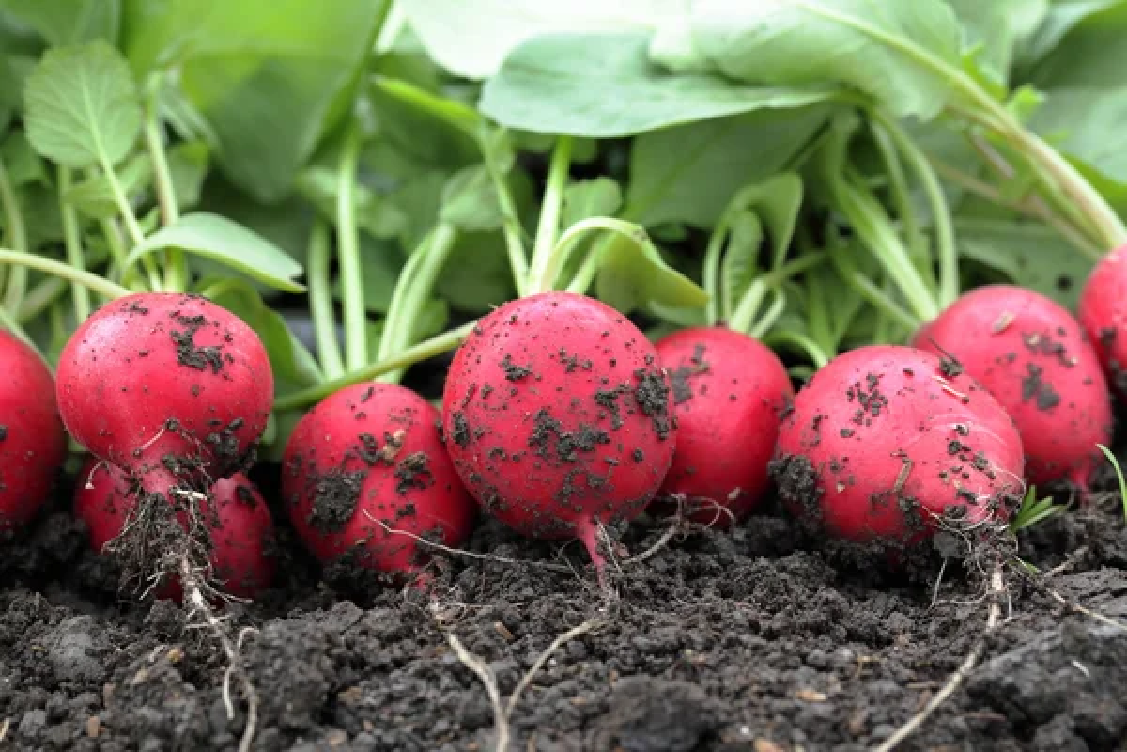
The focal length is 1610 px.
What is the depth separation between the radish located at x=560, y=416 and the spot at x=881, y=128, the farther of the two in cm? Round it. Say it as you would aloud. six centimetres
Depth to the green stalk located at x=350, y=254, please. Use cm. Round it. Say it as you would aloud. twenty-five centimetres
What's the camera depth reading for the radish leaf located at x=81, y=106 in cm? Round it. Say it as you would aloud. twenty-four centimetres
Distance between the radish located at x=560, y=416 and the green leaf located at x=613, y=91 please
Use cm. Round it. Say it as you would aloud. six centimetres
The spot at x=840, y=62 closer than the spot at x=243, y=384? (yes/no) no
Depth of the green leaf located at x=613, y=91 from the viewer in cm? Round it. Say it as you would aloud. twenty-five centimetres
How much distance lies between the radish leaf located at x=81, y=106 and the spot at x=881, y=128, point to point in cm? Round it. Say it as you would aloud. thirteen centimetres
For this image, determine the depth of the spot at x=626, y=341. Use cm. Round it. Say it as you would aloud. twenty-one centimetres
